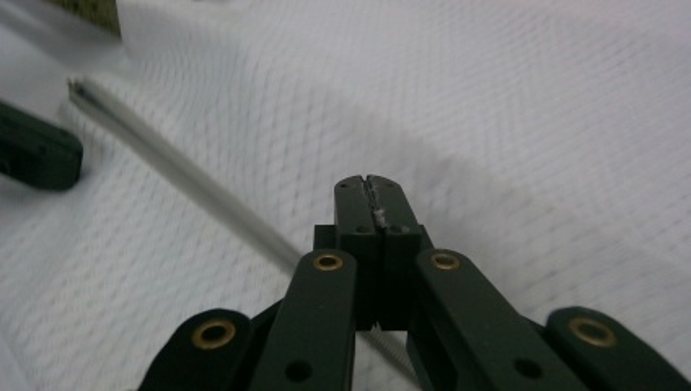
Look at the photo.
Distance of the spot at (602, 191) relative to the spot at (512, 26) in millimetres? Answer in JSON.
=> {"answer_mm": 114}
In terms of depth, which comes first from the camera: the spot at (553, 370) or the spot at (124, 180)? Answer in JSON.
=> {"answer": "spot at (553, 370)"}
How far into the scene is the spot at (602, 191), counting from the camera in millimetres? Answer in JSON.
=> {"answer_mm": 135}
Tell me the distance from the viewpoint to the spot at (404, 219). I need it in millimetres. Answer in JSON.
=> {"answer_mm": 85}
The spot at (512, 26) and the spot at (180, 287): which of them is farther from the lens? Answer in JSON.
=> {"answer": "spot at (512, 26)"}
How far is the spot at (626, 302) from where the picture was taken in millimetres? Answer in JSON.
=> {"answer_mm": 113}
